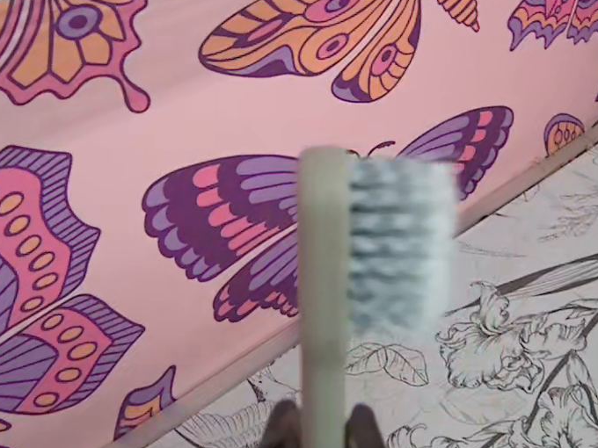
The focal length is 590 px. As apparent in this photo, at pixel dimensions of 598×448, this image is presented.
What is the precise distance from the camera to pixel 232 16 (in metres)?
0.383

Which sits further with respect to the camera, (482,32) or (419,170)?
(482,32)

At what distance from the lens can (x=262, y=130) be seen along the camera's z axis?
0.433m

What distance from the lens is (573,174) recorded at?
0.588 metres

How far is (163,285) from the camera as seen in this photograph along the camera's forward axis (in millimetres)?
441

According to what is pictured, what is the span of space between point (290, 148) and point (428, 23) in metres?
0.158

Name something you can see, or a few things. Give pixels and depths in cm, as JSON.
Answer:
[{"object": "toothbrush", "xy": [321, 307], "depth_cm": 7.5}]

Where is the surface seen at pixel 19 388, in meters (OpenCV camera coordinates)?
(-0.177, 0.093, 0.413)

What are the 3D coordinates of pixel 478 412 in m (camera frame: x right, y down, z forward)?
(0.120, 0.112, 0.417)

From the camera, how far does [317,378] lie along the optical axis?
79 mm

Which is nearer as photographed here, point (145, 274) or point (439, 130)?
point (145, 274)

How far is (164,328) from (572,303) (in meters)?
0.311

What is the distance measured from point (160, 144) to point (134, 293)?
101mm

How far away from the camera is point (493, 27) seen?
0.522m

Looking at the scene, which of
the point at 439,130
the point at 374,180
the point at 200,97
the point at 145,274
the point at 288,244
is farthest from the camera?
the point at 439,130

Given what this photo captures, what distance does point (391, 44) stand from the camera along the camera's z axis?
18.32 inches

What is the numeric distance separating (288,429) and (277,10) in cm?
34.9

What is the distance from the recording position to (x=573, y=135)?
0.663 meters
